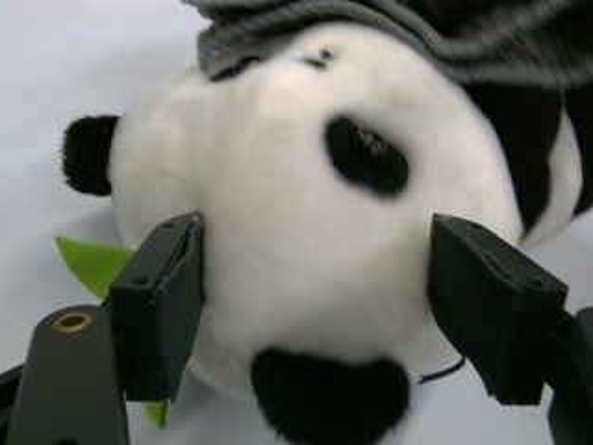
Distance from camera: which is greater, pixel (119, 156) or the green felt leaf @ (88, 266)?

The green felt leaf @ (88, 266) is more distant.

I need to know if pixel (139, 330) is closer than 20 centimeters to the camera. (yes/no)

yes

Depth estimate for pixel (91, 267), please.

The depth is 14.7 centimeters.

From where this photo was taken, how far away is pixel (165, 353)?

6.9 centimeters.

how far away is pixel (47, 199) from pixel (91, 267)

Roughly 4.5 centimeters in a straight line.

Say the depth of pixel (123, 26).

The camera is 25.9 centimeters from pixel (123, 26).

